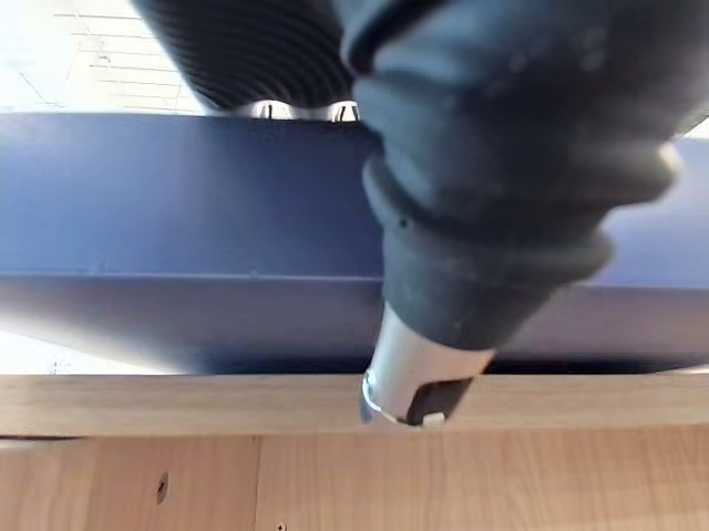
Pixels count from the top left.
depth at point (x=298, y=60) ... 0.071 metres
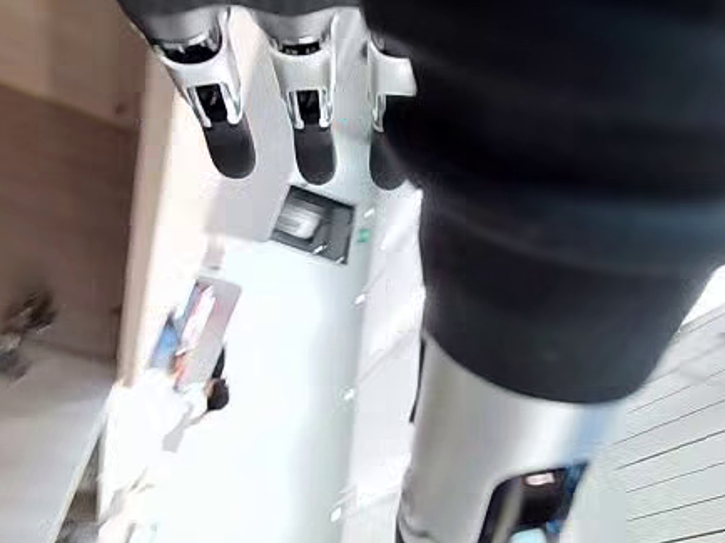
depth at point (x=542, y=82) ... 0.046 metres
